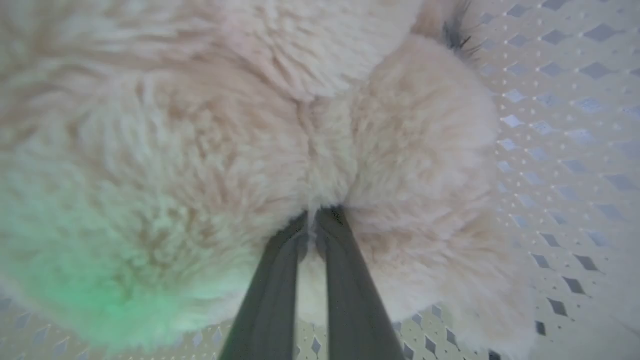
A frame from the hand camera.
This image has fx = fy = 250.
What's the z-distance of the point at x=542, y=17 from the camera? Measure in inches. 3.6 inches or so.
